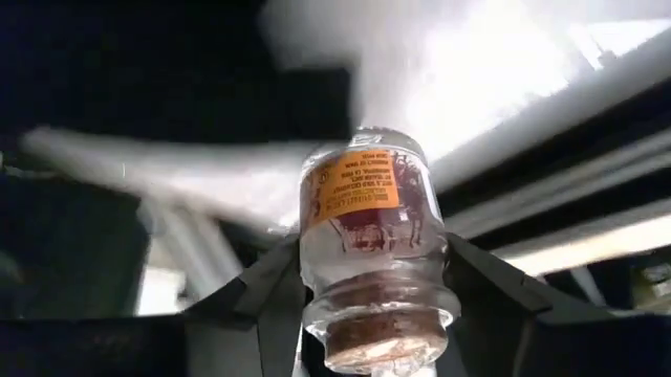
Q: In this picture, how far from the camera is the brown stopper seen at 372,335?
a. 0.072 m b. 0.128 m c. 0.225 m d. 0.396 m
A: a
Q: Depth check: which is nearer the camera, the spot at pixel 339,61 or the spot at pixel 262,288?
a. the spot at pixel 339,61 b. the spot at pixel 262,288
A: b
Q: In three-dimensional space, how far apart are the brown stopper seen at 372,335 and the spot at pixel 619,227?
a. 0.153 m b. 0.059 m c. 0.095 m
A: a
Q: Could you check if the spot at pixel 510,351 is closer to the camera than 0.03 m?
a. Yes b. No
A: b
